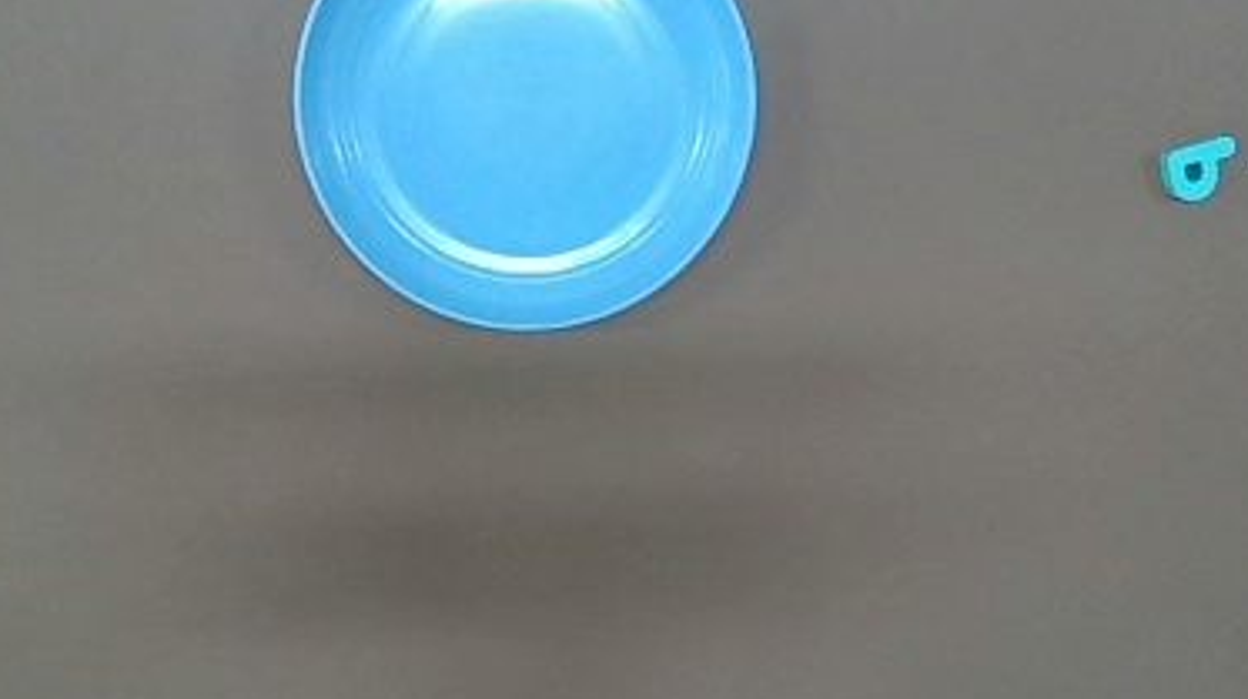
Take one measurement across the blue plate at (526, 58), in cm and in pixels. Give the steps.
Real size ≈ 19.7 cm
Opposite edges: (296, 98), (754, 98)
Size in the image = 754 - 296 = 458 px
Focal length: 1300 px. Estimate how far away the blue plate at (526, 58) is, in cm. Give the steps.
Distance from the camera = focal length × real size / size in the image = 1300 × 19.7 / 458 = 55.9 cm
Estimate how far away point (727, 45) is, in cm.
55.5
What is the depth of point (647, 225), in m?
0.58
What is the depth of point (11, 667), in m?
0.63
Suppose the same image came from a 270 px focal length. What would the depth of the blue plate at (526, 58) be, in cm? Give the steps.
Distance from the camera = focal length × real size / size in the image = 270 × 19.7 / 458 = 11.6 cm
